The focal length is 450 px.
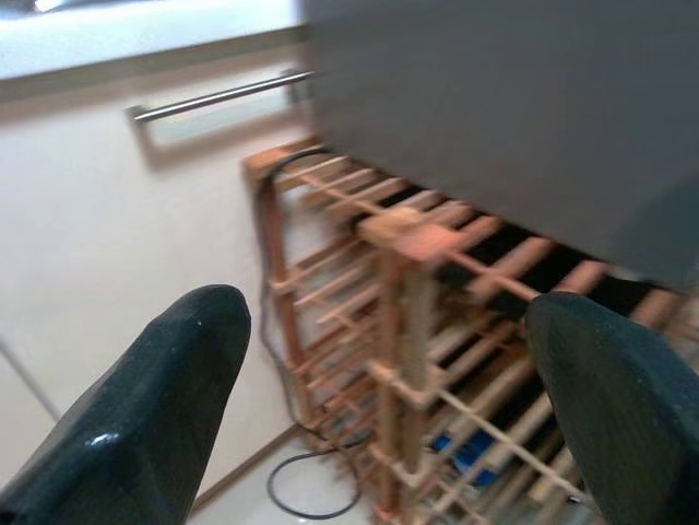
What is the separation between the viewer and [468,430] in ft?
1.407

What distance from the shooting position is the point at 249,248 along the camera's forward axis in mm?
561

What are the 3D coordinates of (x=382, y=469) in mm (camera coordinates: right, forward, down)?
(43, 598, 276)

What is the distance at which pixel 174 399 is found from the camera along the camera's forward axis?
0.066 metres

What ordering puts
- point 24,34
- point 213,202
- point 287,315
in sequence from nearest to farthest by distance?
point 24,34, point 213,202, point 287,315

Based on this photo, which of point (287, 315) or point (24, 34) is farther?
point (287, 315)

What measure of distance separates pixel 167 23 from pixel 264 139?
0.152 meters

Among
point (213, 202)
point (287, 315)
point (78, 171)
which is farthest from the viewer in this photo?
point (287, 315)

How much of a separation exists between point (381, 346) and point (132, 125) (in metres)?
0.311

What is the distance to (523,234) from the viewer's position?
0.365 m

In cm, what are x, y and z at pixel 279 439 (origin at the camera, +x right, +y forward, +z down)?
(-13.8, 85.2, 33.5)

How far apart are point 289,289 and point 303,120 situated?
0.718 feet

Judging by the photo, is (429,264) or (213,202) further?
(213,202)

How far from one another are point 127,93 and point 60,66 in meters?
0.053

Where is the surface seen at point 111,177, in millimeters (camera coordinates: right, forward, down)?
(-223, 413, -81)

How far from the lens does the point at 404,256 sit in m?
0.341

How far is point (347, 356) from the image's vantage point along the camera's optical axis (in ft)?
2.445

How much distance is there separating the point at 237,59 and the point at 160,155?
0.123 meters

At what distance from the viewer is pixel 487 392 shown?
456 millimetres

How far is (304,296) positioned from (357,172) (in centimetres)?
22.9

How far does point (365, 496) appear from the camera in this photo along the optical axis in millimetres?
803

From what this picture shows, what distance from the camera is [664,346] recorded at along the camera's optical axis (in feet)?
0.229

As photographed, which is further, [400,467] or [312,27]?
[400,467]
